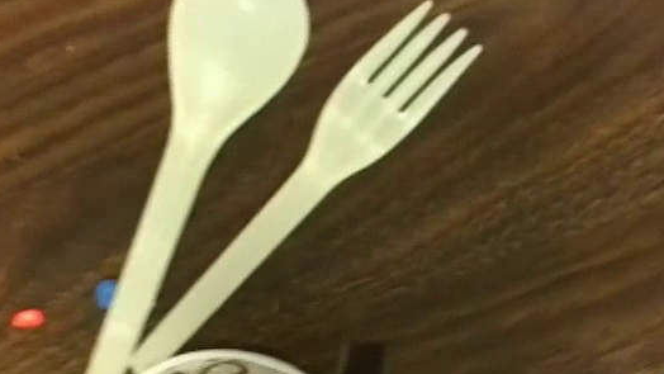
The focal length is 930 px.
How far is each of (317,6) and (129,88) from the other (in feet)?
0.198

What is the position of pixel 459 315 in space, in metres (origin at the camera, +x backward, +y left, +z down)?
(-0.295, -0.041, 0.041)

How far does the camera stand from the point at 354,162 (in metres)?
0.282

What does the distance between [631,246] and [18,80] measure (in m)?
0.190

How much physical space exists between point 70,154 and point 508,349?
0.486 feet

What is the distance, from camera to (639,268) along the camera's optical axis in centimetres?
28.6

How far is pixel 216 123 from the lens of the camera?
0.280 metres

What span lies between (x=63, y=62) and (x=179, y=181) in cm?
4.6

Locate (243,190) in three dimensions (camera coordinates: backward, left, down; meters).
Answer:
(-0.291, 0.026, 0.002)

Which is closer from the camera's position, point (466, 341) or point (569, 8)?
point (569, 8)

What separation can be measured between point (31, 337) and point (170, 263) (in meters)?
0.052

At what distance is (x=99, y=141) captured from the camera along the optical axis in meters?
0.291

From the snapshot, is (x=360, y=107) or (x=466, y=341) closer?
(x=360, y=107)

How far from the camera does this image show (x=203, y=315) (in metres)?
0.300

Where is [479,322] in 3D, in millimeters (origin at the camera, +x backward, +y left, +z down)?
(-295, -48, 44)

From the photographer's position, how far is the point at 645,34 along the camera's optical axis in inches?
10.51

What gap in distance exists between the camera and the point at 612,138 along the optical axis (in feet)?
0.904

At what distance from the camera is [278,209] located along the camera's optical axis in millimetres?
288

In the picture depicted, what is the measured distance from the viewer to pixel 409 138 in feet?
0.924

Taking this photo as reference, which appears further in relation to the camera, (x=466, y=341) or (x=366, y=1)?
(x=466, y=341)

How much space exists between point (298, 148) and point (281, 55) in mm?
30
